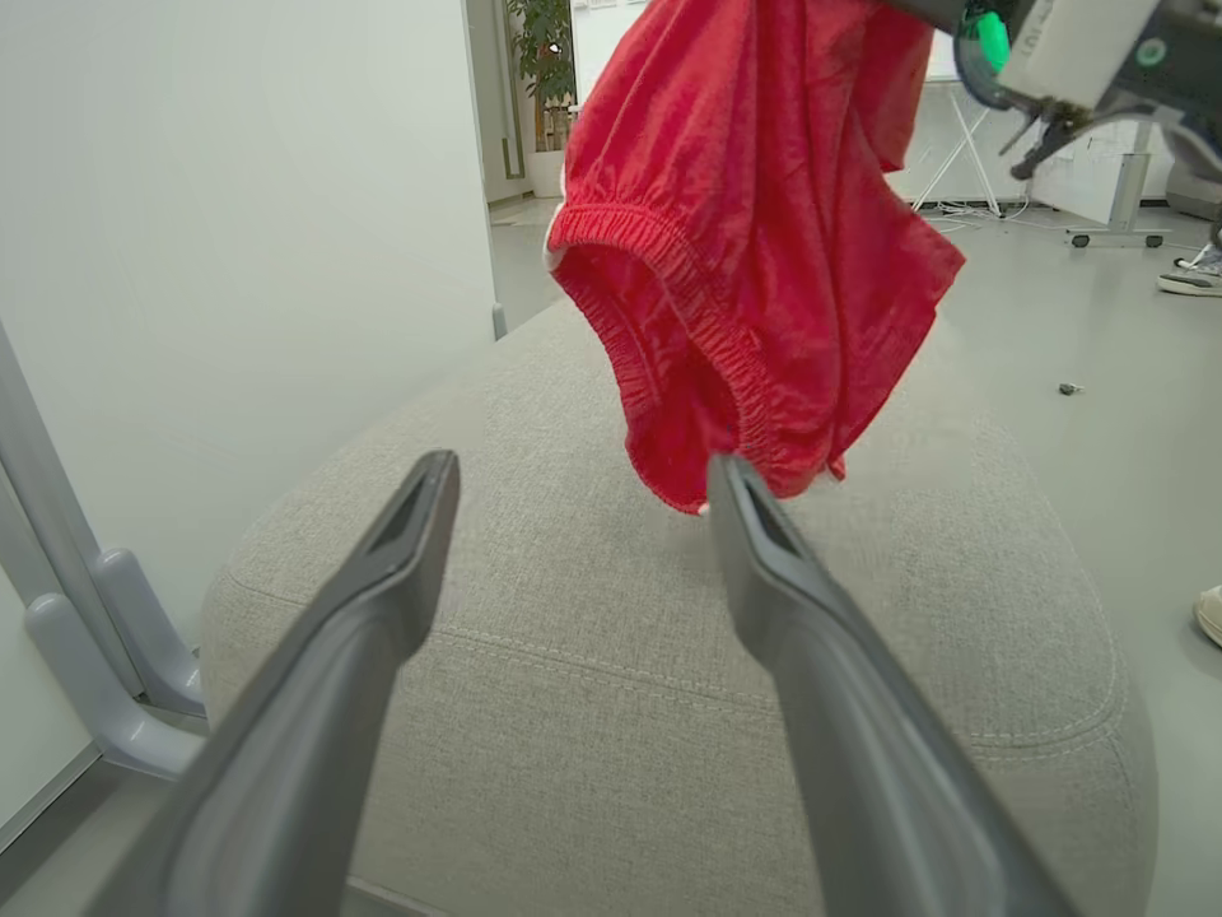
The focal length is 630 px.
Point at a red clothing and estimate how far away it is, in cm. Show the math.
Location: (752, 271)
Edge pixels: (554, 273), (923, 220)
Span in pixels = sqrt((923 - 554)^2 + (273 - 220)^2) = 373 px
Actual span: about 14.1 cm
Depth = focal length * actual span / span in pixels = 630 * 14.1 / 373 = 23.8 cm
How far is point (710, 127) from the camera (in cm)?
20.7
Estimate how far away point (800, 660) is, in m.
0.07
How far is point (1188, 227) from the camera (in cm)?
245.2
